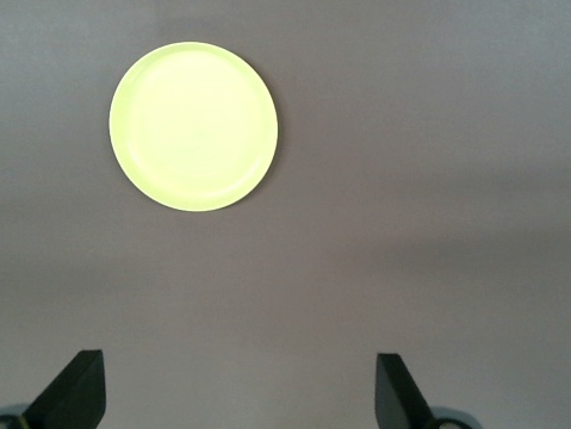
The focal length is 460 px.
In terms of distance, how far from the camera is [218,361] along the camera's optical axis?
0.591m

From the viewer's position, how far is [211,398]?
60.5 cm

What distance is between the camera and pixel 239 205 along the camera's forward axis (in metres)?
0.537

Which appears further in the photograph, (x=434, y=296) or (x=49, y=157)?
(x=434, y=296)

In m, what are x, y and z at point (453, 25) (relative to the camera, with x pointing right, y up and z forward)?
(0.179, 0.202, 0.485)

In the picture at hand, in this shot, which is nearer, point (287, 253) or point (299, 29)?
point (299, 29)

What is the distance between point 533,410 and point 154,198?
0.552 metres

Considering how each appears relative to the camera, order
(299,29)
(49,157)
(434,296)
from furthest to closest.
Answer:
(434,296) → (49,157) → (299,29)

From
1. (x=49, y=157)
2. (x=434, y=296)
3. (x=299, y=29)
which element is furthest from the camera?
(x=434, y=296)

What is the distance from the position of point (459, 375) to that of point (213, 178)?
0.398 metres

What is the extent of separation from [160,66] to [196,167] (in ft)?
0.382

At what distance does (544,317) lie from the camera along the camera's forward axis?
1.887ft

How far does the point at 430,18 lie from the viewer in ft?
1.586

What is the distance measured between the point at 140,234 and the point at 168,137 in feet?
0.401

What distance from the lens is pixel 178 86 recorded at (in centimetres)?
49.7

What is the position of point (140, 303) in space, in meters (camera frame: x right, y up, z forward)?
(-0.180, -0.109, 0.569)

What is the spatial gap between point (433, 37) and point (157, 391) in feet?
1.778

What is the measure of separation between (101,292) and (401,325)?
37.2 cm

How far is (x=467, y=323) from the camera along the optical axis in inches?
22.72

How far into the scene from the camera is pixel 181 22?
0.483 metres

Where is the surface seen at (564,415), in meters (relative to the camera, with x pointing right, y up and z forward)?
(0.363, -0.261, 0.612)

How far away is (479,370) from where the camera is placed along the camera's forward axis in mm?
594
